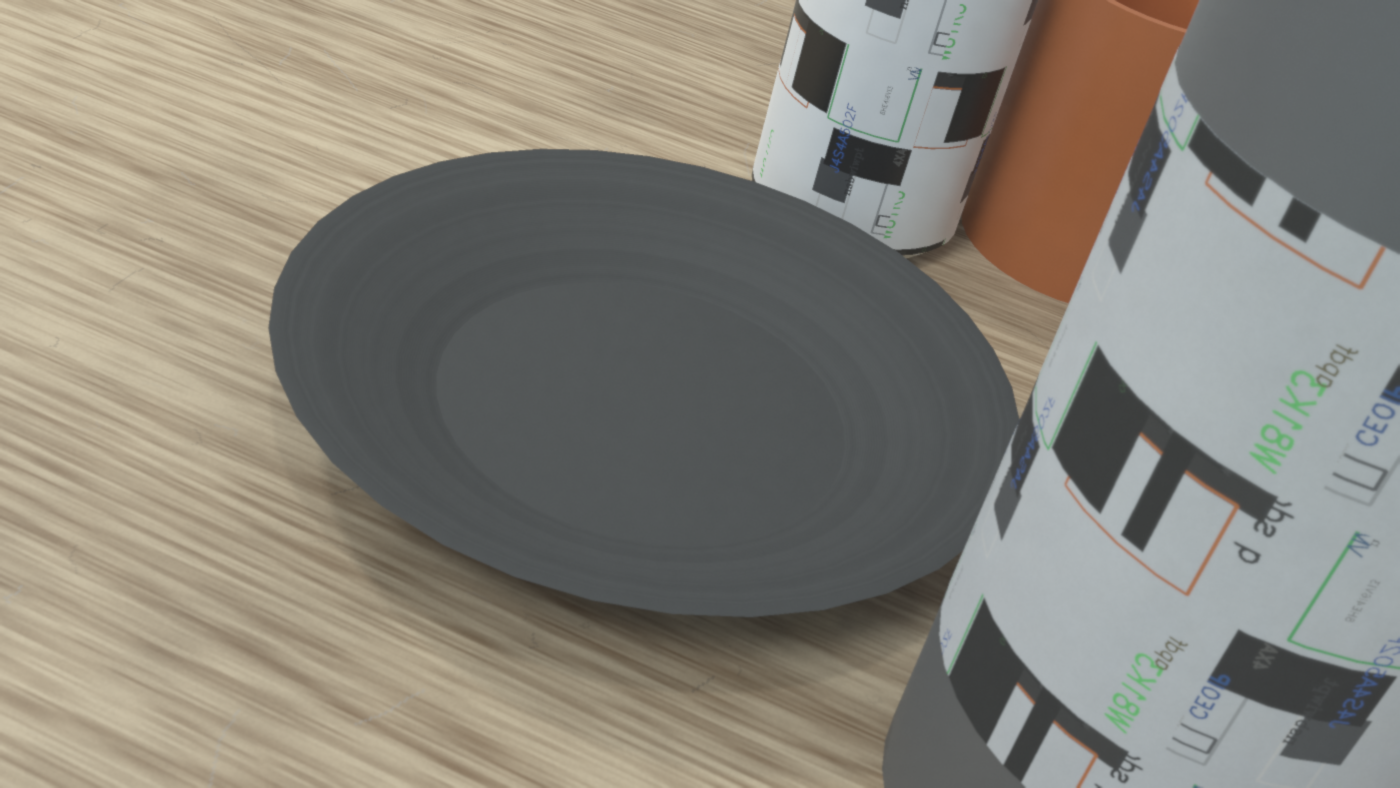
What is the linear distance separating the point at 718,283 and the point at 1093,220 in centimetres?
11.9

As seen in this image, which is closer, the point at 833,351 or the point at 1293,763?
the point at 1293,763

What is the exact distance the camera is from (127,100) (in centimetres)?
45.0

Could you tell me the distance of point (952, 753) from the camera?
0.27 metres

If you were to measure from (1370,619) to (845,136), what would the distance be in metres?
0.25

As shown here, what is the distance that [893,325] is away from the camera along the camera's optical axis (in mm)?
409

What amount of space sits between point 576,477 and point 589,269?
0.09m

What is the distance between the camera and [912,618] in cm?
34.2

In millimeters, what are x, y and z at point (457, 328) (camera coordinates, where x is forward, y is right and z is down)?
(387, -63, -17)

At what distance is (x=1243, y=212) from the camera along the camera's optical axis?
19.8 cm

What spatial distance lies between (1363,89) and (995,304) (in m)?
0.28

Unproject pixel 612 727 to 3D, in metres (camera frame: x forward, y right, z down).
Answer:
(0.300, -0.018, 0.067)

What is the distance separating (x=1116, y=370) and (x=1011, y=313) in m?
0.24

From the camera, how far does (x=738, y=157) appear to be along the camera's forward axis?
0.50 meters

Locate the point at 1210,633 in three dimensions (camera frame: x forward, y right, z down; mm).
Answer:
(221, 76, 35)

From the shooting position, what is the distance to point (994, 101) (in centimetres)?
44.0

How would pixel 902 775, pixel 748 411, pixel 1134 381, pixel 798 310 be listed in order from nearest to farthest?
1. pixel 1134 381
2. pixel 902 775
3. pixel 748 411
4. pixel 798 310

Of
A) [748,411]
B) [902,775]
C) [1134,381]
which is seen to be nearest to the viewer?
[1134,381]

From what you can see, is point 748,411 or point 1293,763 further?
point 748,411

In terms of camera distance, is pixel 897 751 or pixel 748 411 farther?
pixel 748 411

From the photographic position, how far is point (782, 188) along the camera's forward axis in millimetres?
458

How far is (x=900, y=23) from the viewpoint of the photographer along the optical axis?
0.41m

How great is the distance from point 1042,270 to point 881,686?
0.617 ft
